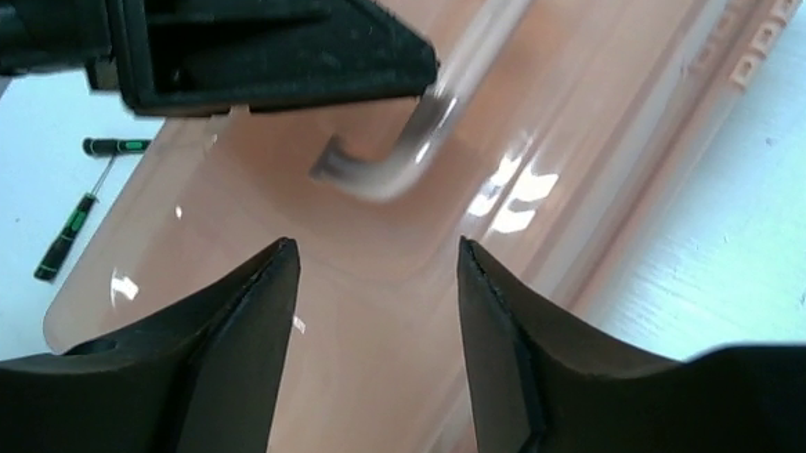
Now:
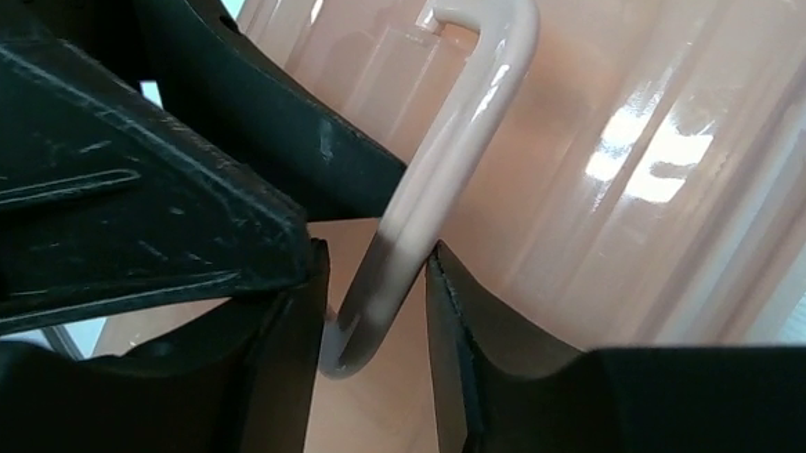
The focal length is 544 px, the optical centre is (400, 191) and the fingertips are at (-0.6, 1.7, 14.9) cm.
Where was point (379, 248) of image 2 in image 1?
[429, 105]
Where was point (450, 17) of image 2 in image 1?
out of view
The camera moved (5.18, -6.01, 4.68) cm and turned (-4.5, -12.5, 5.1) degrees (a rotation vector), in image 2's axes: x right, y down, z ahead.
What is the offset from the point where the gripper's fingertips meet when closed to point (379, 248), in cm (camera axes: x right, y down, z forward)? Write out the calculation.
Match in image 1: (429, 105)
Lens distortion: small
With the camera's turn undone = (429, 105) rotated by (4.5, 12.5, -5.1) degrees = (542, 49)
Parallax in y = 49 - 248 = -199 px
Pixels from centre = 49 - 191 = -142 px
Depth = (focal length * move down - pixels from centre * move ahead) / parallax = (544 * (-6.01) - (-142) * 4.68) / (-199) = (-3269.44 - (-664.56)) / (-199) = -2604.88 / (-199) = 13.1 cm
Right of the camera = (x - centre x) * depth / focal length = (379 - 400) * 13.1 / 544 = -0.5 cm
Down from the camera = (y - centre y) * depth / focal length = (248 - 191) * 13.1 / 544 = 1.4 cm
From the fingertips = (right, down, depth) - fingertips = (-0.5, 1.4, 13.1) - (-0.6, 1.7, 14.9) = (0.1, -0.3, -1.8) cm
Would closing now pinch that exact spot? maybe
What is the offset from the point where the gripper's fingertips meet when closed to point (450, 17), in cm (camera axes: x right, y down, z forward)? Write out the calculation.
Match in image 1: out of view, so can't triangulate
Depth ≈ 17.0 cm
Right of the camera = (x - centre x) * depth / focal length = (450 - 400) * 17.0 / 544 = 1.6 cm
Down from the camera = (y - centre y) * depth / focal length = (17 - 191) * 17.0 / 544 = -5.4 cm
From the fingertips = (right, down, depth) - fingertips = (1.6, -5.4, 17.0) - (-0.6, 1.7, 14.9) = (2.2, -7.1, 2.1) cm
Would closing now pinch that exact spot? no
